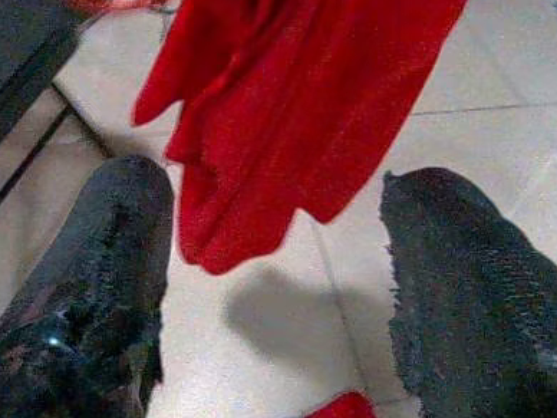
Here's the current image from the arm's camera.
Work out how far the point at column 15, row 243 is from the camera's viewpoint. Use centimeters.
94.2cm

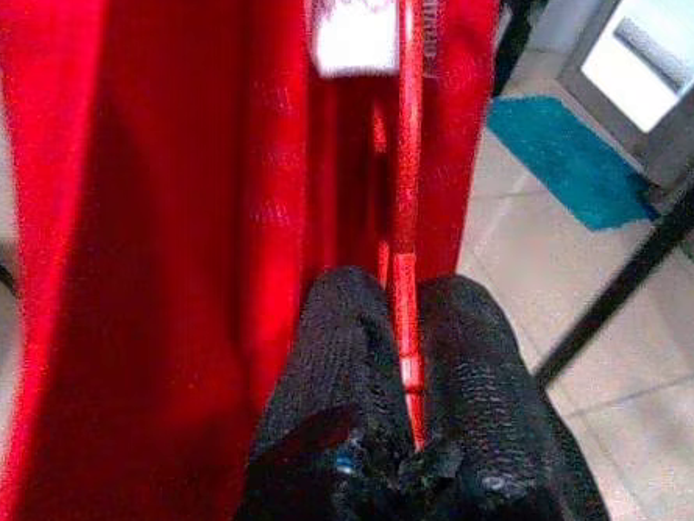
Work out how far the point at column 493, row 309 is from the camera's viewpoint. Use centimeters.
8.3cm

